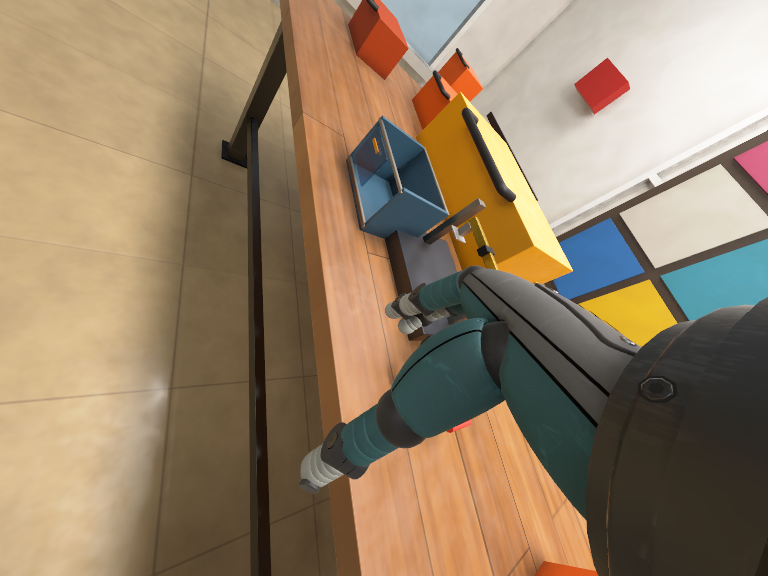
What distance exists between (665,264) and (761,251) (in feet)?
1.37

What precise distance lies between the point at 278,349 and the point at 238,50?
1975 millimetres

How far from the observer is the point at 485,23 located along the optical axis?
2893mm

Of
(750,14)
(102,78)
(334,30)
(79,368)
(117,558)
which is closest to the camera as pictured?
(117,558)

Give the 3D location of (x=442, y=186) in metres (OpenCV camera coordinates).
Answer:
(0.192, -0.332, 0.914)

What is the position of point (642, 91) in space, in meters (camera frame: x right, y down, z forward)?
(2.182, -1.659, 2.356)

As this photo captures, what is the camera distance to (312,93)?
67.1 centimetres

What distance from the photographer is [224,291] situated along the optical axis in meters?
1.11

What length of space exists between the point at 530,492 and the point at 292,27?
126.2cm

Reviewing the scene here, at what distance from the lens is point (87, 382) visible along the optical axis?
0.76m

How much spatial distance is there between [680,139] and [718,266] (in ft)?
3.47

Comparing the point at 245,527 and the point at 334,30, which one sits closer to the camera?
the point at 245,527

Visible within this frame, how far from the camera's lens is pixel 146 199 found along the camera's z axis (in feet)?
3.47

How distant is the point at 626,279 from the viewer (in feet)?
7.09

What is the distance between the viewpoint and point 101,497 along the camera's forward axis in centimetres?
69.8

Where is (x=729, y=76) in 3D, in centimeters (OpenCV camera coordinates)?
(248.4, -152.0, 200.6)

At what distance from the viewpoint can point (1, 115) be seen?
2.878ft

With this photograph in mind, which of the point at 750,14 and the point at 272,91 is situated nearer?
the point at 272,91

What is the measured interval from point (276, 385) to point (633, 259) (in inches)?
103.11

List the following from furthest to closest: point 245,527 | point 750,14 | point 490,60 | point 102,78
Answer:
point 490,60
point 750,14
point 102,78
point 245,527

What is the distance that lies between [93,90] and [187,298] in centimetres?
92.4

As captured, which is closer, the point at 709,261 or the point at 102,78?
the point at 102,78

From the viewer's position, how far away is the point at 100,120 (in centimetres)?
106.7
